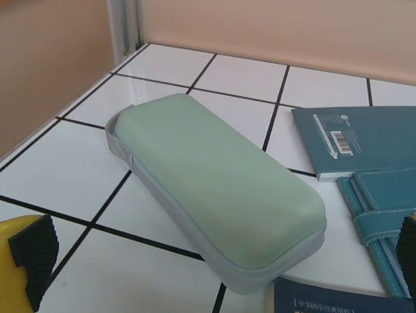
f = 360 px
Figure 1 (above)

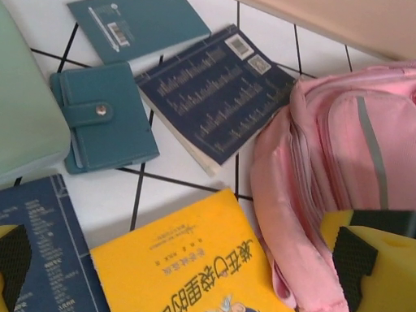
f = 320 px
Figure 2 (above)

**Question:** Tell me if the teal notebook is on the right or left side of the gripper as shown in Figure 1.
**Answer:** Right

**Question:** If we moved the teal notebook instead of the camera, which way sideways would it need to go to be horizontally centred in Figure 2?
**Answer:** Right

